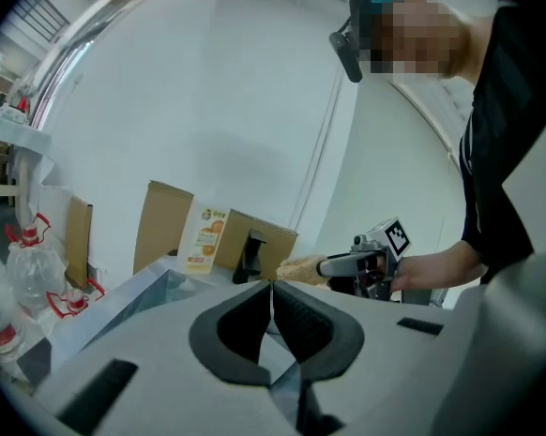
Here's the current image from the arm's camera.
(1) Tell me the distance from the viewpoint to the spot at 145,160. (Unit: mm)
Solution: 442
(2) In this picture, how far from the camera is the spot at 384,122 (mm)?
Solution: 832
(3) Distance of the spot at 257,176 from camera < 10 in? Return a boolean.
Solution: false
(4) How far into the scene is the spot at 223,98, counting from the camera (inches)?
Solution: 18.5
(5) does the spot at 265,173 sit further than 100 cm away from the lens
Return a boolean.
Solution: false
